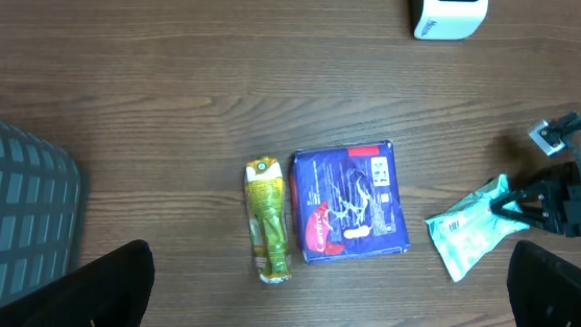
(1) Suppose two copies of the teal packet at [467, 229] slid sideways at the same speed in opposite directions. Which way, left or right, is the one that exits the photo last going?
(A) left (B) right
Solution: A
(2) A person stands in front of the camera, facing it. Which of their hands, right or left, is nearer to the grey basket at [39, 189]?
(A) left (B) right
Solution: B
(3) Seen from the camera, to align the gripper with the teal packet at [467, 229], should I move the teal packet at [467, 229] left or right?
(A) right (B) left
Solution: B
